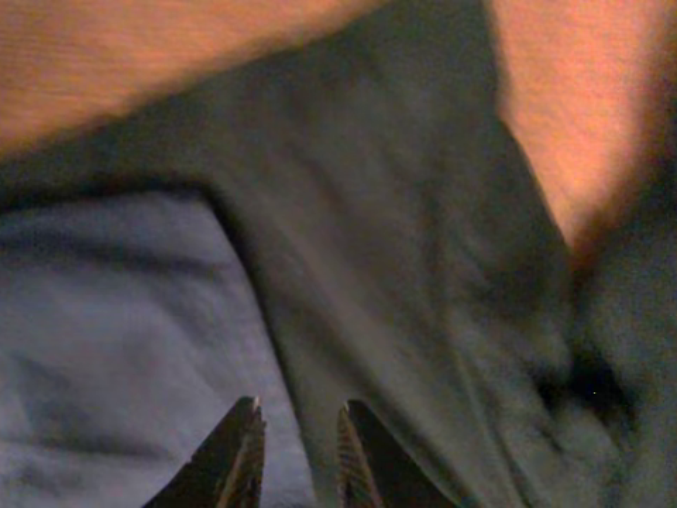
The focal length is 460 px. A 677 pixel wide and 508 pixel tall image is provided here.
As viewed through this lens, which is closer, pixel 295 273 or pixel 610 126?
pixel 610 126

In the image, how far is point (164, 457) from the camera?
235 mm

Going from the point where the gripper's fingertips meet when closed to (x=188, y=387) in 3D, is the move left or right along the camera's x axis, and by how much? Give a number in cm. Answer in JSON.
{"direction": "left", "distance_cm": 6.9}

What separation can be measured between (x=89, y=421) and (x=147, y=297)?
8.1 cm

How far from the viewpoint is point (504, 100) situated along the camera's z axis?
0.618ft

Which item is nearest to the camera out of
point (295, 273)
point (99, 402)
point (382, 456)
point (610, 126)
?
point (382, 456)

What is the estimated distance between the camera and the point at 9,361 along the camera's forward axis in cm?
24.6

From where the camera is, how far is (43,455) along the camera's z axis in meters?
0.248

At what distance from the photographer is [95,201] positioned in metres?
0.231

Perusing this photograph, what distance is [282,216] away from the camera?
21.1 centimetres

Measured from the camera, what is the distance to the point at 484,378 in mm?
192

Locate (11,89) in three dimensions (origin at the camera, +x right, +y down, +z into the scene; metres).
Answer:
(-0.179, -0.090, 0.234)

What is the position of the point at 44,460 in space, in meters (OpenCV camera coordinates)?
(-0.169, 0.119, 0.248)

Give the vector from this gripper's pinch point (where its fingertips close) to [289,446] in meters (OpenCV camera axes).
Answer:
(-0.015, 0.059, 0.127)

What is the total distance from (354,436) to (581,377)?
0.143 meters

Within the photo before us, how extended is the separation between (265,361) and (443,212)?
108mm

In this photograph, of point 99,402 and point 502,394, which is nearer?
point 502,394

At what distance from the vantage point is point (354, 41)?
0.197 m

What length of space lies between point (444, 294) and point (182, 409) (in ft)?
0.475

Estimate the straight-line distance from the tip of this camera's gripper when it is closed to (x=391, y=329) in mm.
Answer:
116

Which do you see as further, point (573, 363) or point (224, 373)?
point (224, 373)

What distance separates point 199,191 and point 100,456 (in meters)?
0.158

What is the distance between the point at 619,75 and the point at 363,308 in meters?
0.134

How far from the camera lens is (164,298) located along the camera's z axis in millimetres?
228

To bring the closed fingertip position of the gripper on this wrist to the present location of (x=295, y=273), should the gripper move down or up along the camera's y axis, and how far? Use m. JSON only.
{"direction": "up", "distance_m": 0.026}

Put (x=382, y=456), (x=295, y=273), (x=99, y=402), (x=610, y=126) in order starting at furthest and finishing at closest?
(x=99, y=402), (x=295, y=273), (x=610, y=126), (x=382, y=456)

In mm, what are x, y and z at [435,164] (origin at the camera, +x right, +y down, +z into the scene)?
(40, -38, 196)
